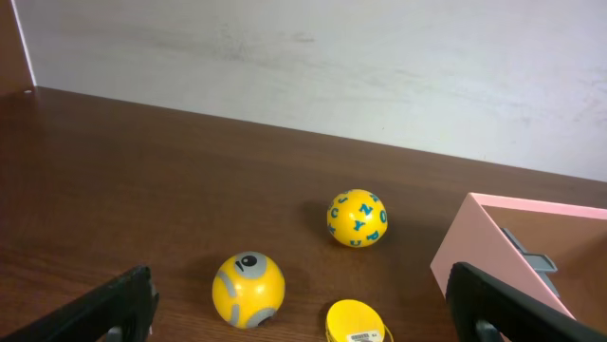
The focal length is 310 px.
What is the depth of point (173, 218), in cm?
35.0
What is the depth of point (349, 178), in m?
0.490
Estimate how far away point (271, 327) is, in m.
0.257
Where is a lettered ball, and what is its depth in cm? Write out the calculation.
Position in the image: (357, 217)
Endpoints: (327, 222), (386, 214)
Span in pixels = √((386 - 327)² + (222 - 214)²) = 60 px
Actual span ≈ 6.4 cm
Distance = focal length · actual span / span in pixels = 310 · 6.4 / 60 = 33.1 cm
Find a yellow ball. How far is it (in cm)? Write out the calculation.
Position in the image: (249, 279)
Endpoints: (217, 309), (278, 269)
Span in pixels = √((278 - 217)² + (309 - 269)²) = 73 px
Actual span ≈ 5.5 cm
Distance = focal length · actual span / span in pixels = 310 · 5.5 / 73 = 23.4 cm
